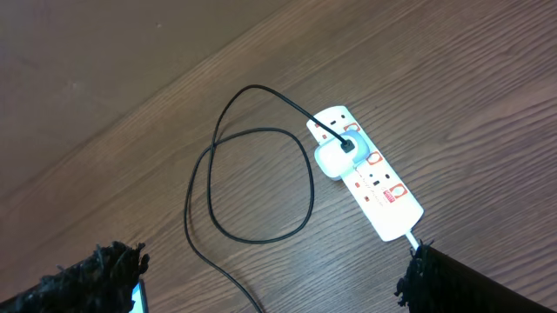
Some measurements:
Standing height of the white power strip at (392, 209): 2.2 inches.
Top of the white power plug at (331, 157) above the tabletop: 2.3 inches.
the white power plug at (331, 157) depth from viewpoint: 15.0 inches.
